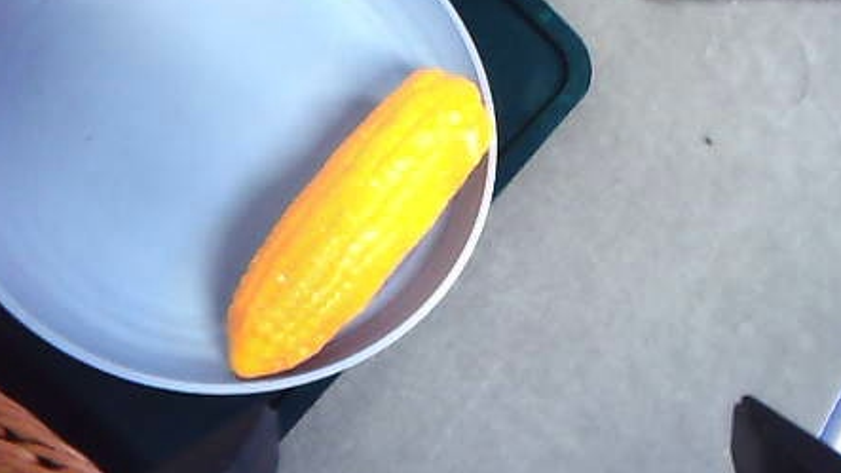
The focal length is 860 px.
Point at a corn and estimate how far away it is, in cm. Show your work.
Position in the image: (376, 196)
Edge pixels: (233, 371), (470, 81)
Size in the image = √((470 - 233)² + (371 - 81)²) = 375 px
Actual size ≈ 13.6 cm
Depth = focal length · actual size / size in the image = 860 · 13.6 / 375 = 31.2 cm
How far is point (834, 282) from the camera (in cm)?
43.8
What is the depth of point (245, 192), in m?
0.34
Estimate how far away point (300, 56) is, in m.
0.36
